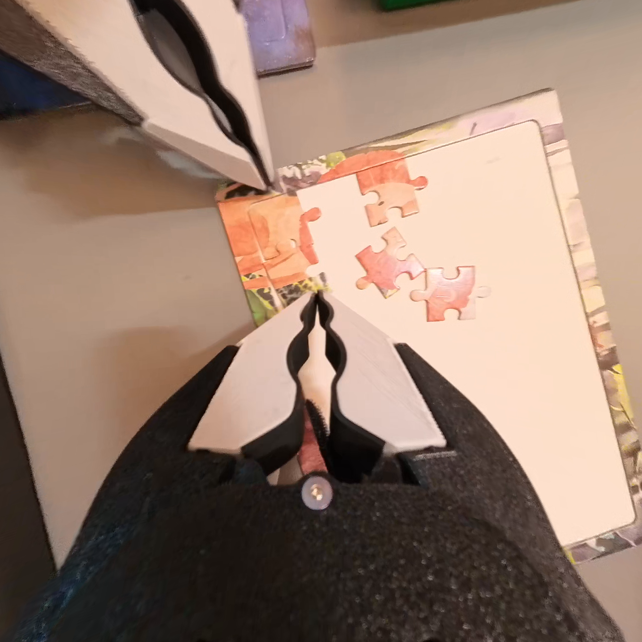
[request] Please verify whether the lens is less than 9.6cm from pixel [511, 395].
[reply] no
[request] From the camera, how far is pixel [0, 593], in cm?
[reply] 15.3cm
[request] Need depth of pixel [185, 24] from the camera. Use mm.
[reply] 99mm
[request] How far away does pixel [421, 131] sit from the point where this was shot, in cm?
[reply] 16.6cm
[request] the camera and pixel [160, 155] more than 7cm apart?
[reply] yes
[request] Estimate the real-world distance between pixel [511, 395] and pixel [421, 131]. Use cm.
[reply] 17.6cm
